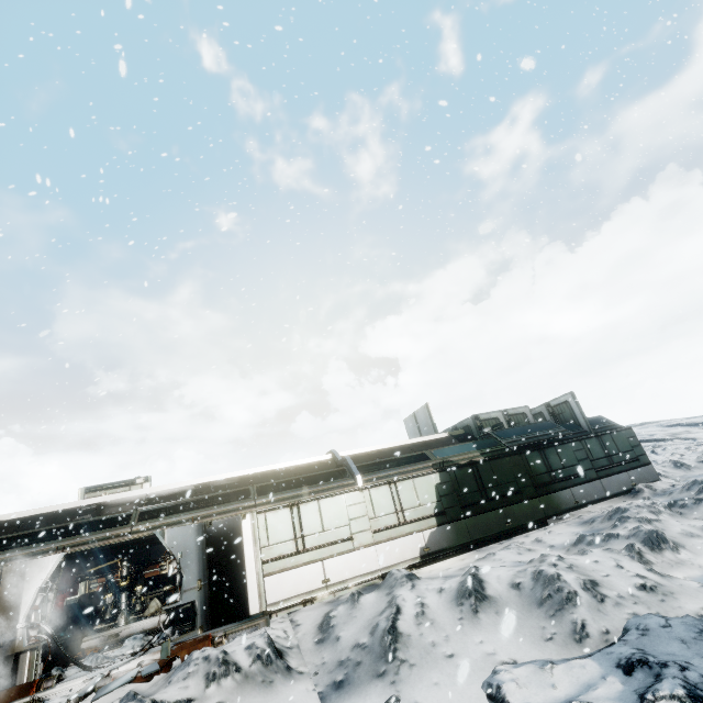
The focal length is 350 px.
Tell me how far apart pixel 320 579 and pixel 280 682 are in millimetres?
4073

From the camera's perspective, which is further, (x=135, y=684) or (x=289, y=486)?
(x=289, y=486)

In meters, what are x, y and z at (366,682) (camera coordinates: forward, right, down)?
(6.44, 0.27, 6.07)

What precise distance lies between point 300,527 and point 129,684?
512cm

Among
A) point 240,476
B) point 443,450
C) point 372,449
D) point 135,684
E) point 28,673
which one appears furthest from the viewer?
point 372,449

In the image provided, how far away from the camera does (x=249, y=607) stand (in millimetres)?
10156

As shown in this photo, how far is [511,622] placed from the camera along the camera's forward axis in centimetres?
721

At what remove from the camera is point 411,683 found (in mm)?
6141

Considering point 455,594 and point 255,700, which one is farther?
point 455,594

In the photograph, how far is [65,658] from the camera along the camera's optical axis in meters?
12.8

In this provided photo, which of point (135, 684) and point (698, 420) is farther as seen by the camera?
point (698, 420)

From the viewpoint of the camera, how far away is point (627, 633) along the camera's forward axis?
19.9ft

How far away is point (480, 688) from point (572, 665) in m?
1.53

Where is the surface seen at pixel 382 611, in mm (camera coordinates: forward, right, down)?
(8164, 727, 6034)

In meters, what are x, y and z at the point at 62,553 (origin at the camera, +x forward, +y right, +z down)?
(9.02, -7.42, 5.17)

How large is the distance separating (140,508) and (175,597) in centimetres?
335

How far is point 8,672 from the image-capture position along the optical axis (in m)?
8.22

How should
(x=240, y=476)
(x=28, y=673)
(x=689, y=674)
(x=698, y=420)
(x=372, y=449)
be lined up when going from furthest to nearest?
1. (x=698, y=420)
2. (x=372, y=449)
3. (x=240, y=476)
4. (x=28, y=673)
5. (x=689, y=674)

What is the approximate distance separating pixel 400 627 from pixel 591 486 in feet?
39.8

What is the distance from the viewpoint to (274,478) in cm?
1396

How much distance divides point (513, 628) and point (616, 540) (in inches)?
196

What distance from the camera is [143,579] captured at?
591 inches

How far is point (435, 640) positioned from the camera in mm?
6988
